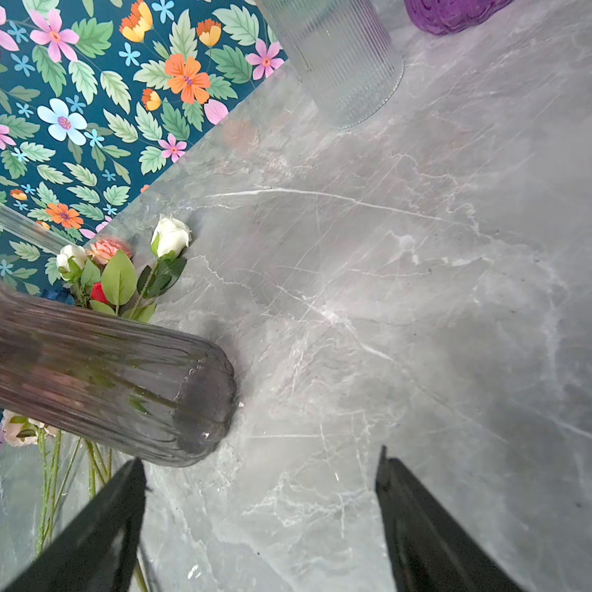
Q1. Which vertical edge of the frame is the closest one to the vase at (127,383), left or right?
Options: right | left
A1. left

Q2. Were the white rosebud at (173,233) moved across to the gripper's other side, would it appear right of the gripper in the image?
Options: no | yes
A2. yes

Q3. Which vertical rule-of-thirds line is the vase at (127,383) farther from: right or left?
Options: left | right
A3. right

